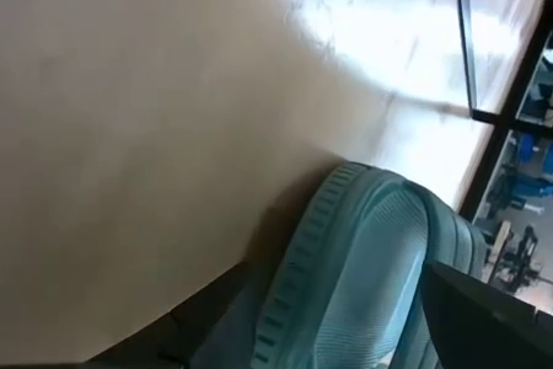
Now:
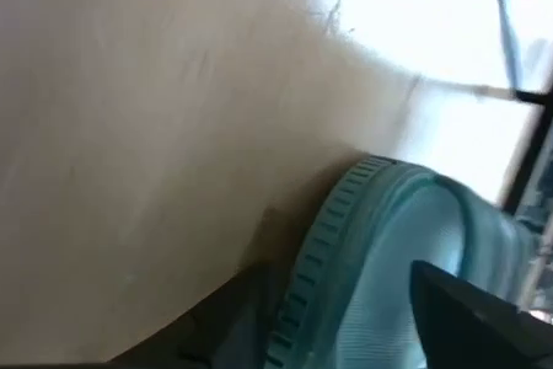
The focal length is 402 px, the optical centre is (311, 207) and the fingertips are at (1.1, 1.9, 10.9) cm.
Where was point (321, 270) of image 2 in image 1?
[309, 261]
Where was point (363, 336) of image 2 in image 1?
[336, 327]
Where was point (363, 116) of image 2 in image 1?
[346, 126]
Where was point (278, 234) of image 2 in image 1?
[273, 229]
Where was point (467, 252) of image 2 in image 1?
[429, 254]
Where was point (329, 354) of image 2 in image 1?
[312, 340]
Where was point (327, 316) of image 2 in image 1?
[316, 300]
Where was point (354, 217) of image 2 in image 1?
[338, 214]
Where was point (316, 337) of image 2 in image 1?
[306, 319]
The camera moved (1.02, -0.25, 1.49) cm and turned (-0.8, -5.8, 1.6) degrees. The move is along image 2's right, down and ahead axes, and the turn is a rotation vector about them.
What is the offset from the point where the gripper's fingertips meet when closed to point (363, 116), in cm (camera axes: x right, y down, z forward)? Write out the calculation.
Match in image 1: (346, 126)
Lens distortion: small
Without the rotation = (346, 126) rotated by (0.8, 5.8, -1.6) degrees = (385, 117)
Shift in x = 385 - 363 = 22 px
Pixels from centre = 385 - 311 = 74 px
Depth = (focal length * move right - pixels from centre * move ahead) / shift = (402 * 1.02 - 74 * 1.49) / 22 = (410.04 - 110.26) / 22 = 299.78 / 22 = 13.6 cm
Right of the camera = (x - centre x) * depth / focal length = (363 - 311) * 13.6 / 402 = 1.8 cm
Down from the camera = (y - centre y) * depth / focal length = (116 - 207) * 13.6 / 402 = -3.1 cm
From the fingertips = (right, down, depth) - fingertips = (1.8, -3.1, 13.6) - (1.1, 1.9, 10.9) = (0.7, -5.0, 2.7) cm
Between the fingers? no
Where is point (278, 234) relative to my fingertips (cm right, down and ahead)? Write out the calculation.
Match in image 1: (273, 229)
Lens distortion: small
Without the rotation = (273, 229) rotated by (0.8, 5.8, -1.6) degrees = (314, 224)
Shift in x = 314 - 278 = 36 px
Pixels from centre = 314 - 311 = 3 px
Depth = (focal length * move right - pixels from centre * move ahead) / shift = (402 * 1.02 - 3 * 1.49) / 36 = (410.04 - 4.47) / 36 = 405.57 / 36 = 11.3 cm
Right of the camera = (x - centre x) * depth / focal length = (278 - 311) * 11.3 / 402 = -0.9 cm
Down from the camera = (y - centre y) * depth / focal length = (234 - 207) * 11.3 / 402 = 0.8 cm
From the fingertips = (right, down, depth) - fingertips = (-0.9, 0.8, 11.3) - (1.1, 1.9, 10.9) = (-2.0, -1.1, 0.4) cm
Between the fingers? maybe
